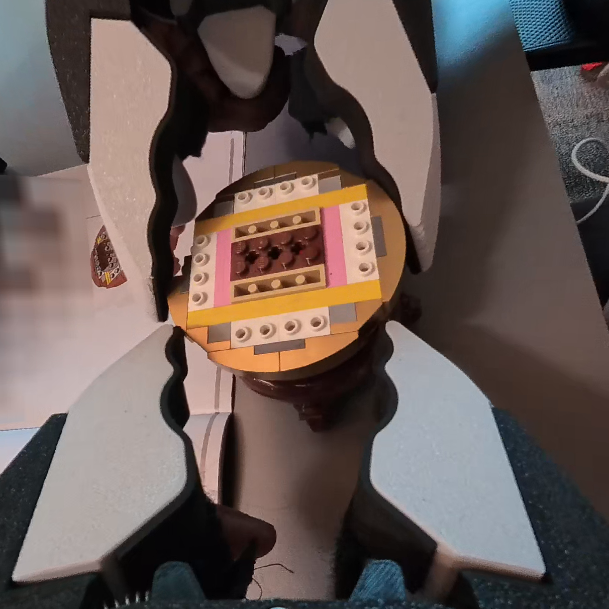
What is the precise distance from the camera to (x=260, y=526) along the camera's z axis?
15.2 centimetres

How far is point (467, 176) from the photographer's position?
221mm

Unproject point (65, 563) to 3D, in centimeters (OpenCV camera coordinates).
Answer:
(-3.7, 3.9, 5.5)

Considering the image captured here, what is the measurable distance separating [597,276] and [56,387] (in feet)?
1.09

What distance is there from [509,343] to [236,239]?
118 mm

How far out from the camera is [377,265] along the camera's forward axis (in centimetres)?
13.1

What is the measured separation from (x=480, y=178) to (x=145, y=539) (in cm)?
21.8

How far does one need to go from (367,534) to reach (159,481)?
0.131 ft

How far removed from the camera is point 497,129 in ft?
0.76

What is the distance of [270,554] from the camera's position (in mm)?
148

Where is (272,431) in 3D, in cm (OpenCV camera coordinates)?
(-1.5, 5.7, 17.3)

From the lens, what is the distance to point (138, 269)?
0.446ft

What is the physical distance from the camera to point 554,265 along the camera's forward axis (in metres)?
0.19

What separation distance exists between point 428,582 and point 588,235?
294 mm

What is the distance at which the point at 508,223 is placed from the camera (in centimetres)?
20.2

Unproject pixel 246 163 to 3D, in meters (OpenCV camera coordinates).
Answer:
(-0.038, -0.086, 0.263)

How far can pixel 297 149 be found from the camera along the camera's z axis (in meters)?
0.26
